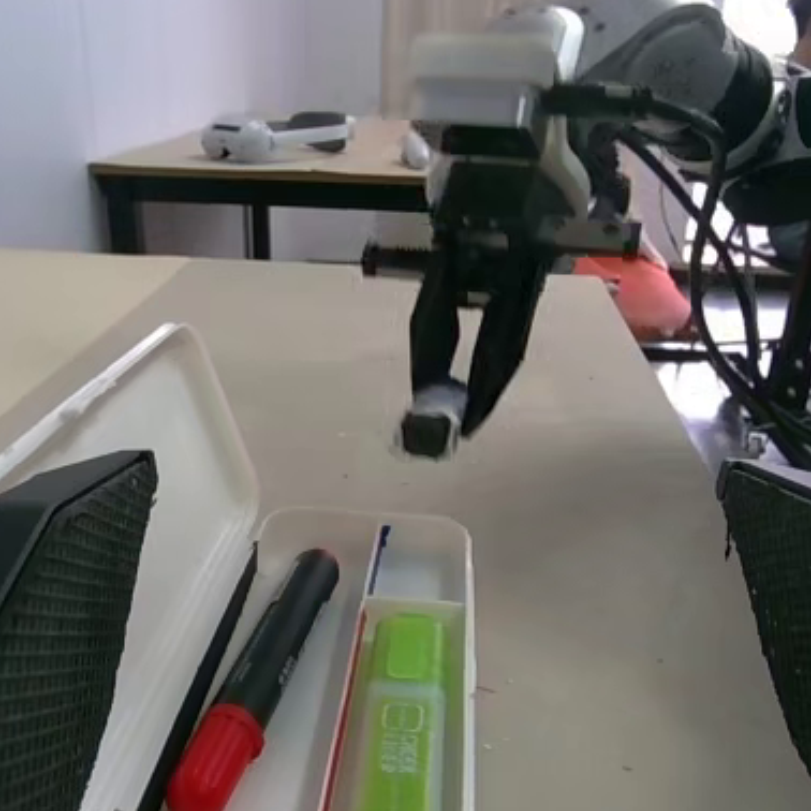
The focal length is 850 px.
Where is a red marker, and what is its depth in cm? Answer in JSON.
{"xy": [226, 741], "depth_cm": 23.4}
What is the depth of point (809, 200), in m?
0.443
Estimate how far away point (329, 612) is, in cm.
31.1
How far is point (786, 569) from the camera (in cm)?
8.7
